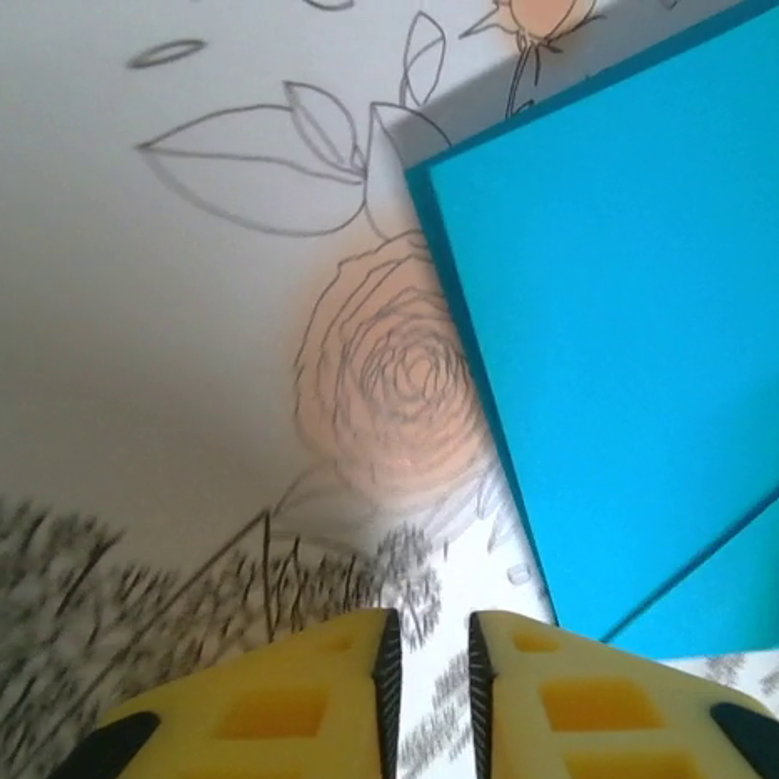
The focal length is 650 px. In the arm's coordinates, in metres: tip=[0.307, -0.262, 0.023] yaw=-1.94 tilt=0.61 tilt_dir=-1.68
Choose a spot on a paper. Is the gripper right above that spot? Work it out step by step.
Paper: at (651, 317)
Where the gripper would land: (395, 602)
Error right in the image ≈ 0.051 m
Error up in the image ≈ 0.040 m
Image right, in the arm's axes = (cos(yaw), sin(yaw)) = (cos(-1.94), sin(-1.94)) = (-0.361, -0.933)
Image up, in the arm's axes = (-sin(yaw), cos(yaw)) = (0.933, -0.361)
Move = error right × image right + error up × image up = 0.051 × (-0.361, -0.933) + 0.040 × (0.933, -0.361) = (0.019, -0.062) m
New position = tip + move = (0.307, -0.262) + (0.019, -0.062) = (0.326, -0.324) m
Distance to move = √(0.019² + (-0.062)²) = 0.065 m
Lined up (within 0.02 m)? 0.065 ≥ 0.02, so no
